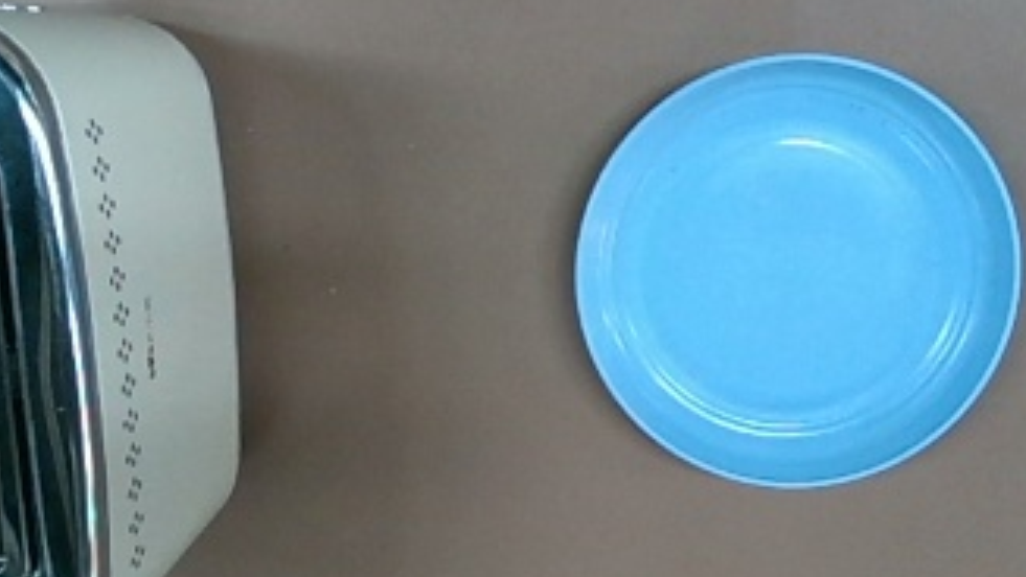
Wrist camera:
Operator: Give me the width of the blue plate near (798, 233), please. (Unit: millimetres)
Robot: 198 mm.
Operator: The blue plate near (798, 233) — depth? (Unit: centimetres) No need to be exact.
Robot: 56 cm.
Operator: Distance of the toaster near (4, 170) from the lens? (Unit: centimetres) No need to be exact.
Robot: 39 cm.
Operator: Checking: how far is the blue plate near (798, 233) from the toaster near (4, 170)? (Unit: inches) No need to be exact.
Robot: 13 in.
